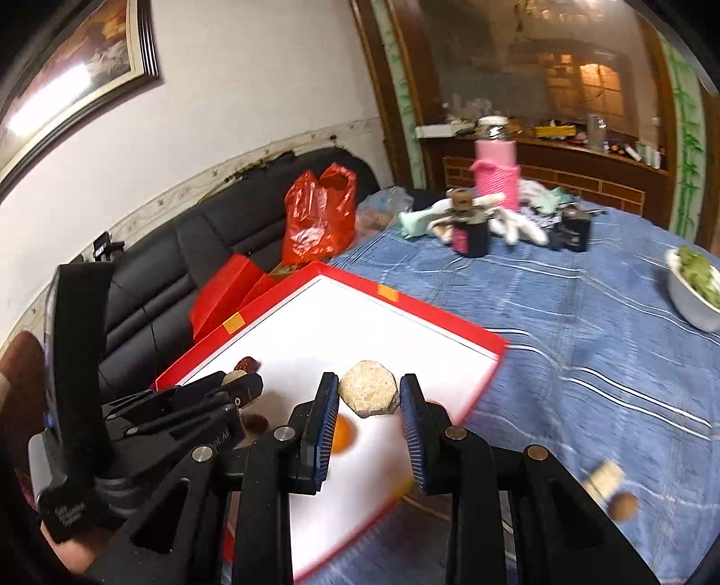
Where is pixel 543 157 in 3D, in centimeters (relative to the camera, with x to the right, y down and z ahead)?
(70.5, -61.0, 82.0)

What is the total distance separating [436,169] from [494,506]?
1.513 m

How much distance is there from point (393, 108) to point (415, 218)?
1.389 meters

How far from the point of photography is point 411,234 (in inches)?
16.34

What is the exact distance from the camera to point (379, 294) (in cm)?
30.1

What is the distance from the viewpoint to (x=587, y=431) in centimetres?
14.7

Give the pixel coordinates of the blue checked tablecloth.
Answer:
[585,323]

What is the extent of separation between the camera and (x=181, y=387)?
0.162 meters

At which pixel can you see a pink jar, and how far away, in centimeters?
(495,173), 37.9 centimeters

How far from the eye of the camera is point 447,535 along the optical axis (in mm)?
125

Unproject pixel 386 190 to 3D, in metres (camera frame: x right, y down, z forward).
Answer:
(0.084, -0.524, 1.141)

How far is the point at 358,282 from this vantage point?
32.0 cm

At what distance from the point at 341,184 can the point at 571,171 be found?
2.912 ft

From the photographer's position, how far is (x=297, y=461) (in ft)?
0.226

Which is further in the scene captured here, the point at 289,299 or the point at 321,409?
the point at 289,299

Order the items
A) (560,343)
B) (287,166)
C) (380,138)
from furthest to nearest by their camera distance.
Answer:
(380,138), (287,166), (560,343)

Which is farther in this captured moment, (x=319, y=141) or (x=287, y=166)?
(x=319, y=141)

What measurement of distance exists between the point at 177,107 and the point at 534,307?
4.907ft

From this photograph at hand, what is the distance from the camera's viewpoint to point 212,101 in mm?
885
